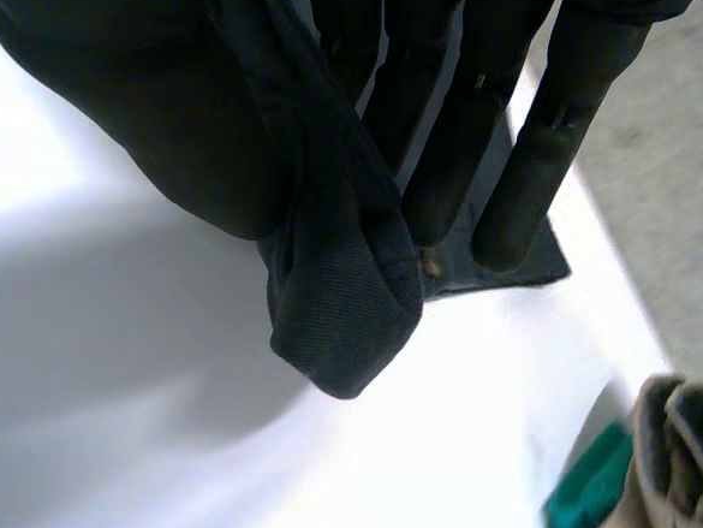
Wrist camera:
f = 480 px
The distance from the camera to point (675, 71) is 53.8 cm.
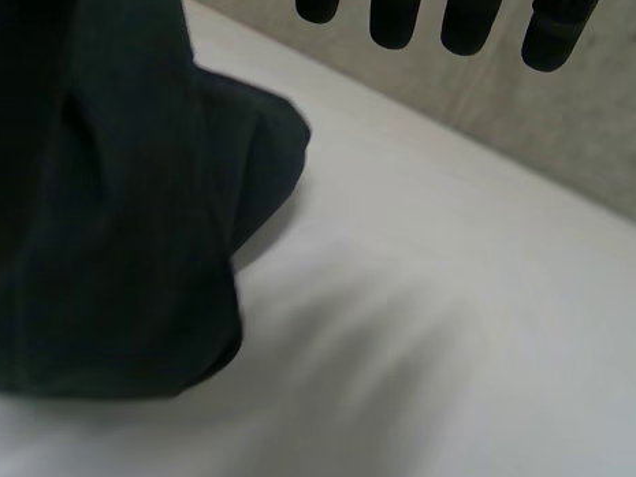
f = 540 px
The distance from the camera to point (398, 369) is 25.8 cm.
